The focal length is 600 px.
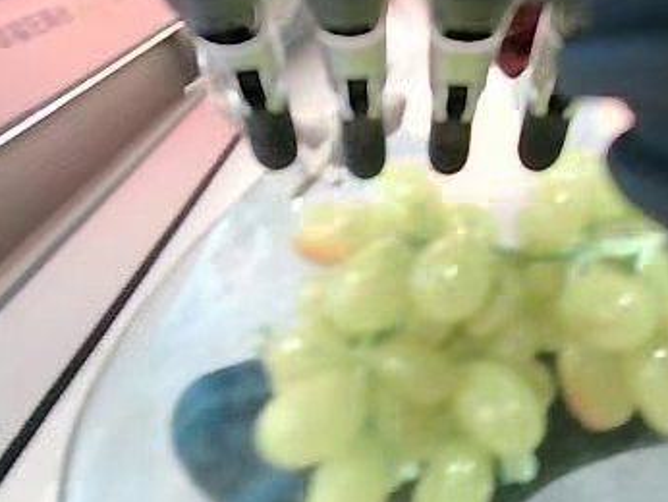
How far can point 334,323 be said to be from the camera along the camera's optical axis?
6.15 inches

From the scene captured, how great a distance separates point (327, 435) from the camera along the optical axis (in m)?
0.147

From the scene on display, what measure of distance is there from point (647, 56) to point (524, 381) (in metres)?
0.115

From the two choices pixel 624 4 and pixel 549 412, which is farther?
pixel 549 412

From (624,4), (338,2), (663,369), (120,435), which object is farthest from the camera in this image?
(120,435)

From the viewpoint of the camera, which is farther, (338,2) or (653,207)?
(338,2)

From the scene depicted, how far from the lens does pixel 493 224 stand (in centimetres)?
16.6

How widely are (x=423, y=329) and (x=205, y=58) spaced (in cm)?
8.2

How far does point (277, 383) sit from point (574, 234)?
88mm

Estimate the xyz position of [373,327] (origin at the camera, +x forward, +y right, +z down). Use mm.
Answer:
(154, 10, 20)

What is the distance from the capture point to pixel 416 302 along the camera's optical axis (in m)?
0.152

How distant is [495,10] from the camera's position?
0.320 feet

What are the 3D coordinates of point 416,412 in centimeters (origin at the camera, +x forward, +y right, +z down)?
(15.3, 2.1, 4.2)

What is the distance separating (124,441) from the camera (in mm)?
337

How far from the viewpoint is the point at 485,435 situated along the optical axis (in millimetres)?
147

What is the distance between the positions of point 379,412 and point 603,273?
6.8cm

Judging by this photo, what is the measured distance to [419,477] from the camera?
5.95 inches

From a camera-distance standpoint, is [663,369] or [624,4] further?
[663,369]

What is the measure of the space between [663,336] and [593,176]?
49 mm

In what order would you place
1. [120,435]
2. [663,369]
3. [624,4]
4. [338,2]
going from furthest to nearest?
[120,435] → [663,369] → [338,2] → [624,4]

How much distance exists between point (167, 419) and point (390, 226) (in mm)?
226

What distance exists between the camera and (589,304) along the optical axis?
14.7 centimetres

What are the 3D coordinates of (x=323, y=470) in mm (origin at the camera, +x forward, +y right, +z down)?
(150, -3, 55)
